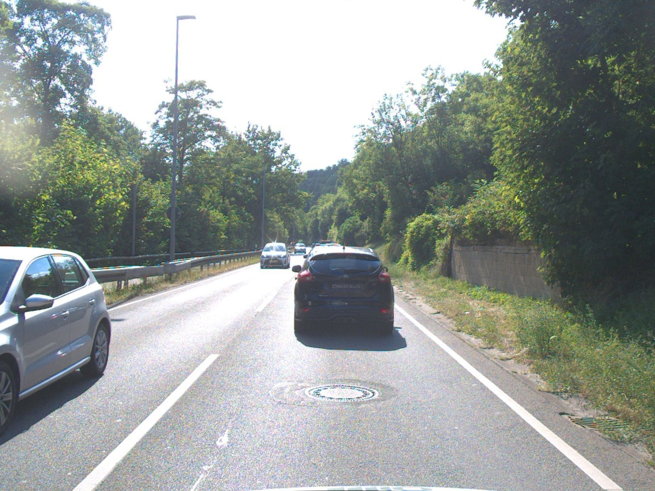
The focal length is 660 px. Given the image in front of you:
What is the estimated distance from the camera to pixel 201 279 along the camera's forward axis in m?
28.1

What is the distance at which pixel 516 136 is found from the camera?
12.5 meters

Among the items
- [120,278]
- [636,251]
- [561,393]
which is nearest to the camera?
[561,393]

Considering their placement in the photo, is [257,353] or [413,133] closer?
[257,353]

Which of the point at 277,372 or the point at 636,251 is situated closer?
the point at 277,372

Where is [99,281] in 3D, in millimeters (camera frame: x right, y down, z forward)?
(-2965, 448, 8690)

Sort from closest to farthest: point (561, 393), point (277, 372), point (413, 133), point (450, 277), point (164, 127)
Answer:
1. point (561, 393)
2. point (277, 372)
3. point (450, 277)
4. point (413, 133)
5. point (164, 127)

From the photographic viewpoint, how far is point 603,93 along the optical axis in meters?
12.9

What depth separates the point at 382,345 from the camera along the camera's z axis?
10.1m

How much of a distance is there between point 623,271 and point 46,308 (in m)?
9.34

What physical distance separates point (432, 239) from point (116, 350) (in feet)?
78.7

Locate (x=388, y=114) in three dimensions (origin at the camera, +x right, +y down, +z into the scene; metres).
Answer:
(4.73, -9.66, 50.96)

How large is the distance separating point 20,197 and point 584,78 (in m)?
15.9

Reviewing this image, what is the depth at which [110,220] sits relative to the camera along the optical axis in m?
27.7

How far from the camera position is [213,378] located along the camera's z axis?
7614mm

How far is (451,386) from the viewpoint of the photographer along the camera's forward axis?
7.21m

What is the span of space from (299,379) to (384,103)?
45281mm

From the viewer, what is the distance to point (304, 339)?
421 inches

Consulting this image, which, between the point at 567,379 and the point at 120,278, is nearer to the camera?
the point at 567,379

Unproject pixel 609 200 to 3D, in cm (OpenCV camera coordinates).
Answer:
(494, -75, 1143)

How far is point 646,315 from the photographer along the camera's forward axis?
31.2 ft

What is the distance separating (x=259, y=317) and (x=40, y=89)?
32.2 metres

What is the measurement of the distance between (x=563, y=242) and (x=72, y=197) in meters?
18.6
